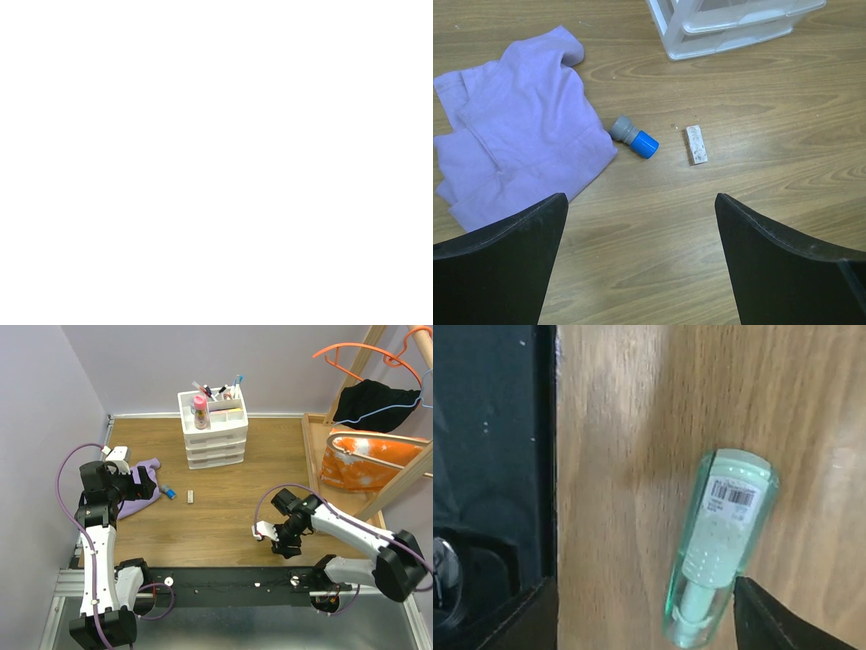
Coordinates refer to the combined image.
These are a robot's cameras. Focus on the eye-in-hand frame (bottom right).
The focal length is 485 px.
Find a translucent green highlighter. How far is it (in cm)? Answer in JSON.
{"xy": [716, 548], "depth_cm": 16.7}
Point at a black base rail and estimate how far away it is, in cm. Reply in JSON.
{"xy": [439, 411], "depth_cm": 17.6}
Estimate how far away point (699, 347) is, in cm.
15.0
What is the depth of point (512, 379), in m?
0.167
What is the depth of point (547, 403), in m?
0.173
